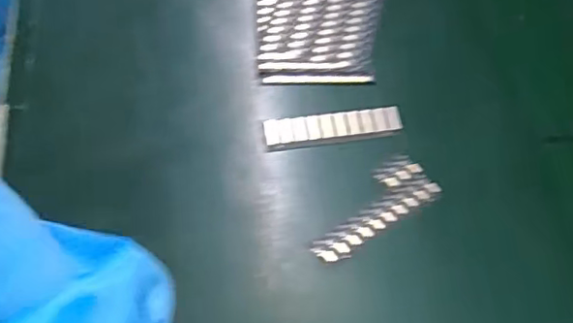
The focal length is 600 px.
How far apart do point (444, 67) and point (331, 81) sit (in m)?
0.089

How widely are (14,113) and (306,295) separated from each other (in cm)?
24.5

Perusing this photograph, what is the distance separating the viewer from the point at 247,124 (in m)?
0.444

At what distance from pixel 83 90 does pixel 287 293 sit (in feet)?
0.728

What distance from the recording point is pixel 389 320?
0.368 meters

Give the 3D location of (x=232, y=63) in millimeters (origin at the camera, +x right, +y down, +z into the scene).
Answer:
(-41, -76, 476)

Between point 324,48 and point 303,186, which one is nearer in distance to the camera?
point 303,186

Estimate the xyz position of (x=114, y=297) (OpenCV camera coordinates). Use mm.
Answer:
(-80, 64, 289)

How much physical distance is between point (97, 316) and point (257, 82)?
0.764 feet

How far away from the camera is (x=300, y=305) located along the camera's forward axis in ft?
1.200

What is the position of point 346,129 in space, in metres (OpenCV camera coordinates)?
(0.046, -0.024, 0.443)

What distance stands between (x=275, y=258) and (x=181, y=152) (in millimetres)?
105

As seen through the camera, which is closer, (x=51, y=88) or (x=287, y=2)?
(x=51, y=88)

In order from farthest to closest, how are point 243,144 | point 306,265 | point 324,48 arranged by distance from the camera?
point 324,48, point 243,144, point 306,265

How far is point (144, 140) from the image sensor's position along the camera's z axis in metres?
0.437

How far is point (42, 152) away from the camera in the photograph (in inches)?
16.90

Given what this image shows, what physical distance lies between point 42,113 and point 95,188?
0.076 metres

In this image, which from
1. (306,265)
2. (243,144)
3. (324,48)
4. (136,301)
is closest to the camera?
(136,301)

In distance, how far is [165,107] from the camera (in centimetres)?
45.3

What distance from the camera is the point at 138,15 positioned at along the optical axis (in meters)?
0.511

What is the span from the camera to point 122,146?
1.425 feet

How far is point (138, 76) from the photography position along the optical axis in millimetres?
470

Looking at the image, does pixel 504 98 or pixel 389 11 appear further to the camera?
pixel 389 11
